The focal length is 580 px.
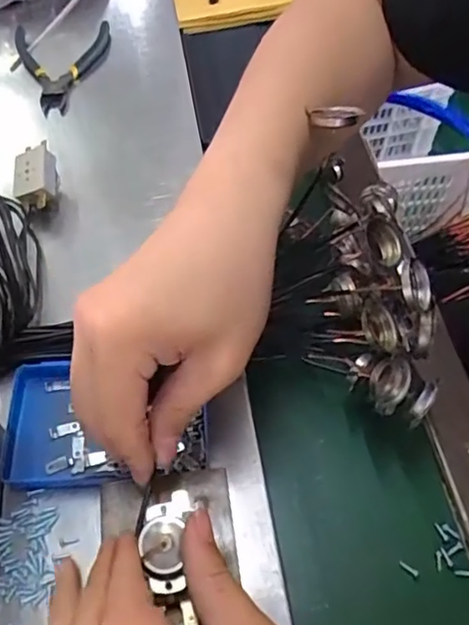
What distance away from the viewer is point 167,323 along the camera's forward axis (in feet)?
0.782

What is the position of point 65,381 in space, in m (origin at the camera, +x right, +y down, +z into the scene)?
(-0.104, 0.042, 0.352)

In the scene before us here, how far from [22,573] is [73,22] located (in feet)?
1.868

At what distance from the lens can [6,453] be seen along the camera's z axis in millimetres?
326

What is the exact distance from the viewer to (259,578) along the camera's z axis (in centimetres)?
30.0

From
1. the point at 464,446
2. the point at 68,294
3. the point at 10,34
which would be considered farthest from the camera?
the point at 10,34

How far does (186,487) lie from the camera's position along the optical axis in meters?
0.297

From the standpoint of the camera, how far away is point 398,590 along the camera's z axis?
1.040 feet

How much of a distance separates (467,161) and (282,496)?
40.61 inches

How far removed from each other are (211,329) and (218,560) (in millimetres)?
95

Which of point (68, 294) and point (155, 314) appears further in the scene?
point (68, 294)

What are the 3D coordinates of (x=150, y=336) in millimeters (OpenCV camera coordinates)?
(-34, 10, 236)

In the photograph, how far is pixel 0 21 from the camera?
58.7cm

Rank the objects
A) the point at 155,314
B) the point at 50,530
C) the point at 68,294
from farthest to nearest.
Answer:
the point at 68,294 → the point at 50,530 → the point at 155,314

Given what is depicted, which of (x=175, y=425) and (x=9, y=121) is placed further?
(x=9, y=121)

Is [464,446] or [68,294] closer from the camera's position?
[464,446]

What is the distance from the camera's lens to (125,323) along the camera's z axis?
23.1cm

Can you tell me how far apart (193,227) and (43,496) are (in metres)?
0.176

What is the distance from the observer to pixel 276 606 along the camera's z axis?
0.295m

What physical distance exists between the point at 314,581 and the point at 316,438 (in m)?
0.081

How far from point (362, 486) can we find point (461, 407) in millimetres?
78

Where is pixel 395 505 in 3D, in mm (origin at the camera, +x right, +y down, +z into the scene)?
(90, 109, 342)

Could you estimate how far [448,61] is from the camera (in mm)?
347
